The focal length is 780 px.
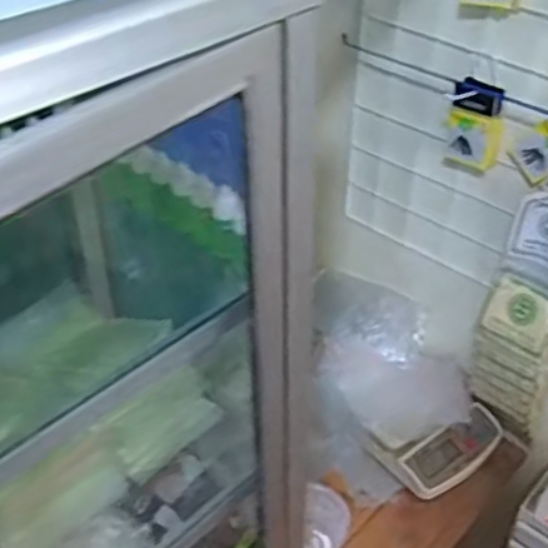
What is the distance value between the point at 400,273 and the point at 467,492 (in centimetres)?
29.3

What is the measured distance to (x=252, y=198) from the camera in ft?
1.554

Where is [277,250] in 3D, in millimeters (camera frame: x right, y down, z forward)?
(3, -15, 517)

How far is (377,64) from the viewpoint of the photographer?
0.906 meters

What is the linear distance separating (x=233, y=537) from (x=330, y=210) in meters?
0.452

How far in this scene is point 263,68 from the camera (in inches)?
17.03

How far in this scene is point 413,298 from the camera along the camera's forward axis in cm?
105.3

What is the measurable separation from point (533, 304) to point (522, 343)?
0.165 feet

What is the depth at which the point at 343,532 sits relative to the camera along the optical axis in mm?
896

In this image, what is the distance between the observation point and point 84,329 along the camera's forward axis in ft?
2.570

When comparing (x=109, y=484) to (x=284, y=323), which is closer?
(x=284, y=323)

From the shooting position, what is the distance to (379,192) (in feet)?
3.261

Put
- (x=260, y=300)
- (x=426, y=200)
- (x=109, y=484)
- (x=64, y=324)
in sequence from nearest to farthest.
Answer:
(x=260, y=300) → (x=109, y=484) → (x=64, y=324) → (x=426, y=200)

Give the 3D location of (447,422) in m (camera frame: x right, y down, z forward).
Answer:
(0.223, 0.190, 0.988)

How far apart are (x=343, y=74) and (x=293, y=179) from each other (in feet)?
1.568

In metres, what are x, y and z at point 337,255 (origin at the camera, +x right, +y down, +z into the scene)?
(0.090, -0.026, 1.094)

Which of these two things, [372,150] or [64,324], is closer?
[64,324]

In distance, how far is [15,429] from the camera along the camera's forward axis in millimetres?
654

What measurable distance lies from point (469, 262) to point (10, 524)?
1.979ft

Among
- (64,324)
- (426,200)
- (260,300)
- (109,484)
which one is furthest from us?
(426,200)

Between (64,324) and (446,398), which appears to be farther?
(446,398)

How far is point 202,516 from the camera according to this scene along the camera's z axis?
0.700 metres

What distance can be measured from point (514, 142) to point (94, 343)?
1.596ft
